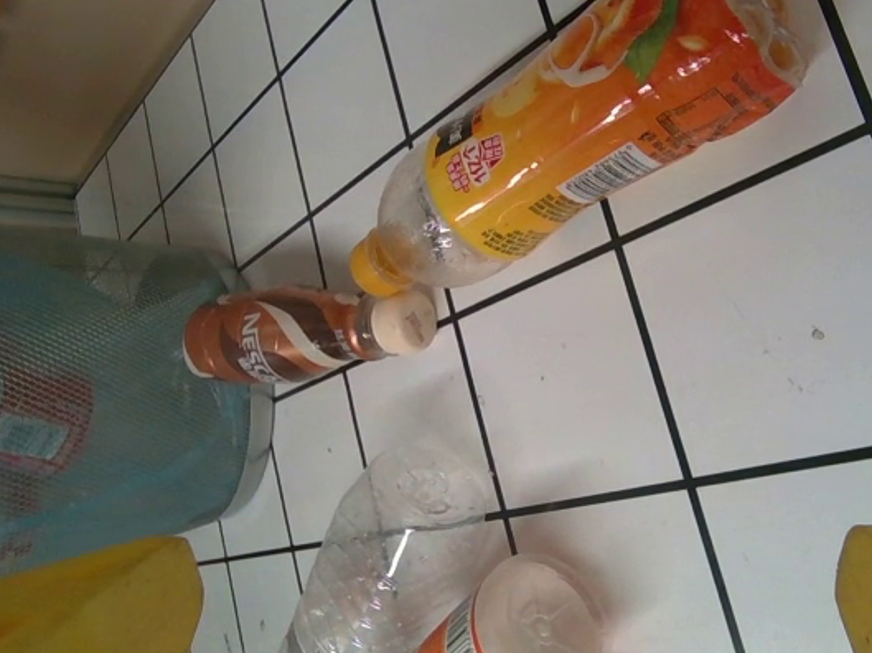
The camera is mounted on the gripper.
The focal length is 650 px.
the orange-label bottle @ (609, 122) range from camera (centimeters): 21
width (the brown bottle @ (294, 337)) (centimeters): 5
